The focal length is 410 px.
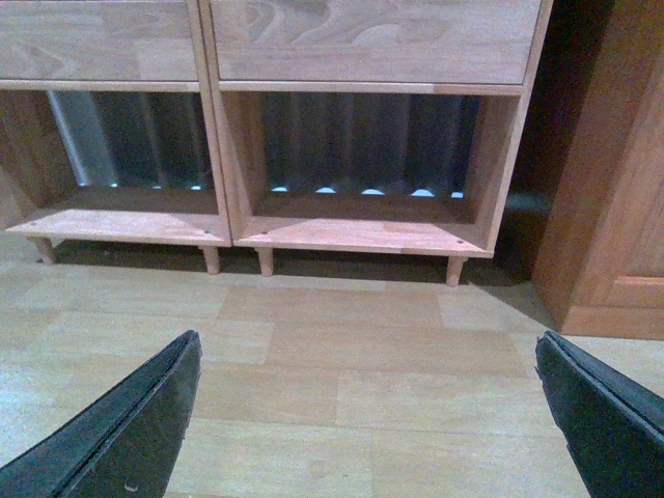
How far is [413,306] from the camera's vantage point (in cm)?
96.2

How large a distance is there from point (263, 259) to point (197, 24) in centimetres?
51.9

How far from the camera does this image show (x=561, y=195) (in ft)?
2.806

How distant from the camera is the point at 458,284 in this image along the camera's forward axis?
3.370ft

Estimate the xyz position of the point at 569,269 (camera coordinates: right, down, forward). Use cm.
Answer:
(48.8, 3.3, 84.6)

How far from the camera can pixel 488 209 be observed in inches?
36.41

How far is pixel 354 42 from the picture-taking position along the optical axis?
0.719 m

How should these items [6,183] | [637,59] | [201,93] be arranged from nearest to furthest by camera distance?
[637,59] < [201,93] < [6,183]

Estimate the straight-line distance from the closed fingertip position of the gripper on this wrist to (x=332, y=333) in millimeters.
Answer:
806

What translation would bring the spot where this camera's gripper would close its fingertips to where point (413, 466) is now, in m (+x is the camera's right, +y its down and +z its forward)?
(0.119, 0.311, 0.543)

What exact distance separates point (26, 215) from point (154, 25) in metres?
0.636

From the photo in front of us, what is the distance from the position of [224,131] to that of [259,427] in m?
0.576

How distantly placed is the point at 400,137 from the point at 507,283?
46.1cm

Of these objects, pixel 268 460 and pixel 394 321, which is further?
pixel 394 321

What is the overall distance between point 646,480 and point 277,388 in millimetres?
748

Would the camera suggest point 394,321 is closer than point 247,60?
No

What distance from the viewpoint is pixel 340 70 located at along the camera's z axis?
2.454ft

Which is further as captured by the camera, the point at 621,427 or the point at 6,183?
the point at 6,183

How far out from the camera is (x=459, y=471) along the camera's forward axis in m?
0.636

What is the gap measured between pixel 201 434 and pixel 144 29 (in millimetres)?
719

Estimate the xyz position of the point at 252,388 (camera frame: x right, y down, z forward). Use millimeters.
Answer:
(-149, 253, 771)

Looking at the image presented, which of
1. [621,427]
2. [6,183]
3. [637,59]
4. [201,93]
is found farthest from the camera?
[6,183]

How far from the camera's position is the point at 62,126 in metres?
1.100

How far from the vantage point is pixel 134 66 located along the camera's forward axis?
0.775 m

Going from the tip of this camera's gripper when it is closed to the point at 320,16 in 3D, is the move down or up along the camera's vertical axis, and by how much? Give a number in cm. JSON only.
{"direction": "up", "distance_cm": 42.8}

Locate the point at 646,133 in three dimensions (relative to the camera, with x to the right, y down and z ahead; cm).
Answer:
(50.4, -19.3, 65.6)

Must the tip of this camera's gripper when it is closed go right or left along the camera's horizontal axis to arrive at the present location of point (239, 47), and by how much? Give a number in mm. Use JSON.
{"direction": "left", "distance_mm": 177}
